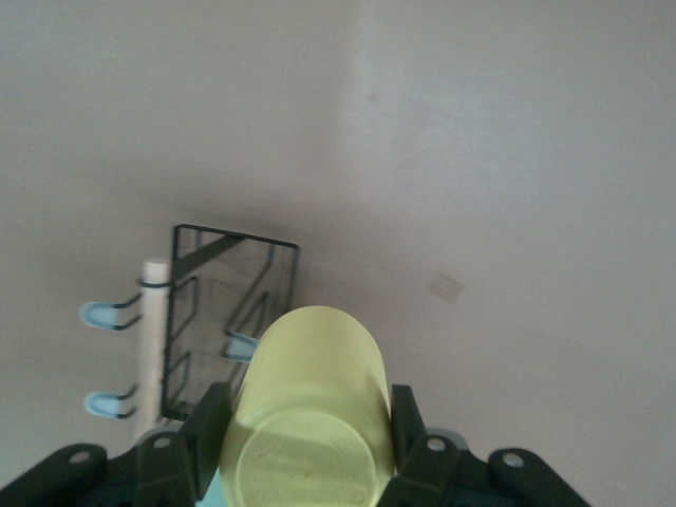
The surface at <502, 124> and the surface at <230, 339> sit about 30.8 cm from each other.
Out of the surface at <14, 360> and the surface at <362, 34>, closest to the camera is the surface at <362, 34>.
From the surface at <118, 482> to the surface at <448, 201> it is 35.6 cm.
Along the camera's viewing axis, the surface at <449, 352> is 43.5 cm out.
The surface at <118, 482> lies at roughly 10.4 cm from the camera.
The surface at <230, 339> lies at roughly 29.1 cm from the camera.
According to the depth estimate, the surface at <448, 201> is 40.1 cm from the camera.
